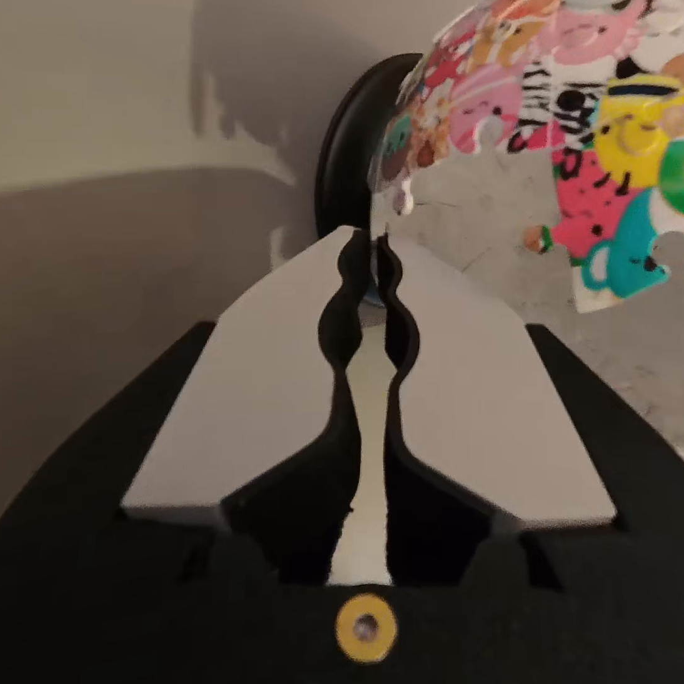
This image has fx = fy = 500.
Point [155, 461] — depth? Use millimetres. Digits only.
73

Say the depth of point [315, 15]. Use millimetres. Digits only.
131

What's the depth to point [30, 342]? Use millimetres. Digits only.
116

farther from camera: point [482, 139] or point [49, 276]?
point [49, 276]

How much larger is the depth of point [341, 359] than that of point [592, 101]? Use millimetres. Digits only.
25

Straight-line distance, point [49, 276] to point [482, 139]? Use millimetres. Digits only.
96

